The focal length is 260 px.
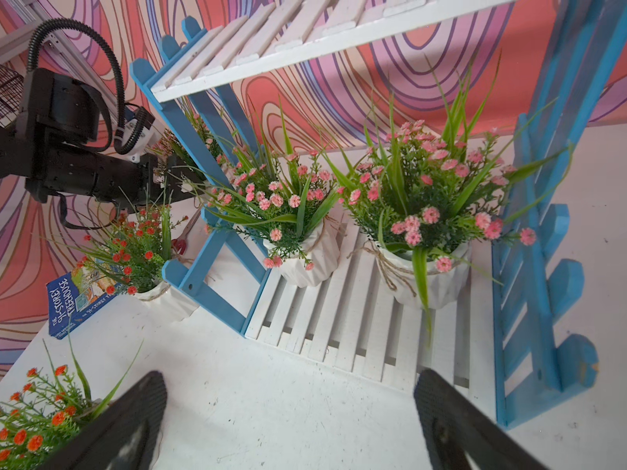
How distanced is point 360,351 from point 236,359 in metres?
0.171

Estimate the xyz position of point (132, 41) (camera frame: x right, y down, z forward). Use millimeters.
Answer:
(-405, -401, 553)

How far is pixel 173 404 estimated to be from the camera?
1.130 ft

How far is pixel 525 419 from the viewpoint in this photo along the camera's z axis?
202mm

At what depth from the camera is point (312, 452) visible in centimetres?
27.2

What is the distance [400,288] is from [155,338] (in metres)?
0.393

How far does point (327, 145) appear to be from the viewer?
0.595 metres

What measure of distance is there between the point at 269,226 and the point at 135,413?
0.231 m

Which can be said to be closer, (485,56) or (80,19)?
(485,56)

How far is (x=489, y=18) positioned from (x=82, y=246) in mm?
927

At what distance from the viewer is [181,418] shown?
1.086 ft

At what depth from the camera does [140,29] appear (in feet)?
1.735

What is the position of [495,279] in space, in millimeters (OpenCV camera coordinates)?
(196, 45, 303)

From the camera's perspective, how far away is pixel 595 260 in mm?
299

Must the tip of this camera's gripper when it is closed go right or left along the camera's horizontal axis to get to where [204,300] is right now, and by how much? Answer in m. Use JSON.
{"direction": "left", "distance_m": 0.118}

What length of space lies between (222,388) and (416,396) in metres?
0.314

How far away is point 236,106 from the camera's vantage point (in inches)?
12.57

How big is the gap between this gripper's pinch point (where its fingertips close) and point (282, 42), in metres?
0.173

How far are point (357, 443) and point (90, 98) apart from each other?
1.584 ft

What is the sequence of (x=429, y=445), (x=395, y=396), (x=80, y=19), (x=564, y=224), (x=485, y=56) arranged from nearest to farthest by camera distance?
(x=429, y=445)
(x=564, y=224)
(x=395, y=396)
(x=485, y=56)
(x=80, y=19)

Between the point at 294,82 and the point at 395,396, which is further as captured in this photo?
the point at 294,82

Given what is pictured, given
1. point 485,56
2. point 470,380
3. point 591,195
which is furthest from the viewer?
point 485,56

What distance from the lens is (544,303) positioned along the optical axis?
6.30 inches

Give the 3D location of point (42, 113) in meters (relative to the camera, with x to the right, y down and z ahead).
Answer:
(-0.312, -0.130, 0.278)

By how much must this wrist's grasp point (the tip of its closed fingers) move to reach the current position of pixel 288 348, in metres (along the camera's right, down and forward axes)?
(-0.026, 0.081, 0.231)

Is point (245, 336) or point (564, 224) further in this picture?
point (245, 336)

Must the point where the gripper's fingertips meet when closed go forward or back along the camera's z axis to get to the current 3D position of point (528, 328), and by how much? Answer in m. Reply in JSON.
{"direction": "forward", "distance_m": 0.075}
